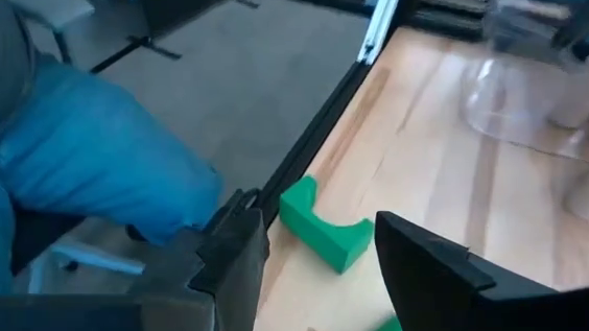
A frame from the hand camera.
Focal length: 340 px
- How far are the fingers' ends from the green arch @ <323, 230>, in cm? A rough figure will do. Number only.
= 11
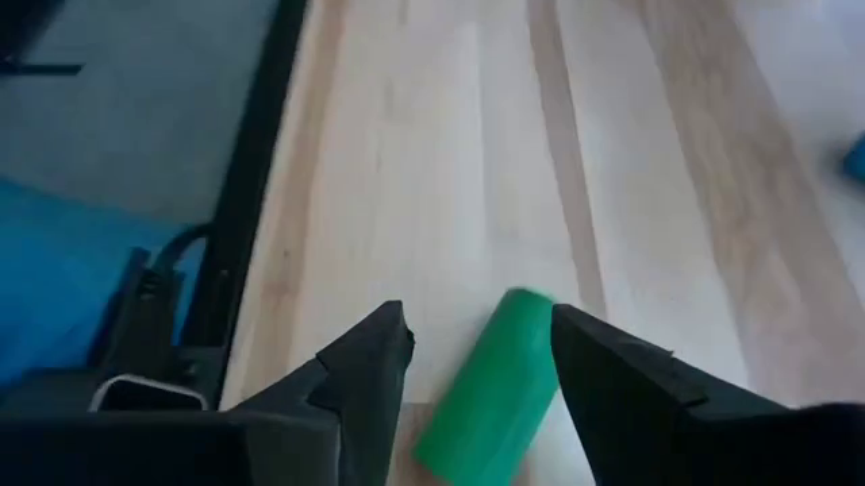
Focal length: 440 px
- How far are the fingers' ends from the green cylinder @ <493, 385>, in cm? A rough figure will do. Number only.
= 3
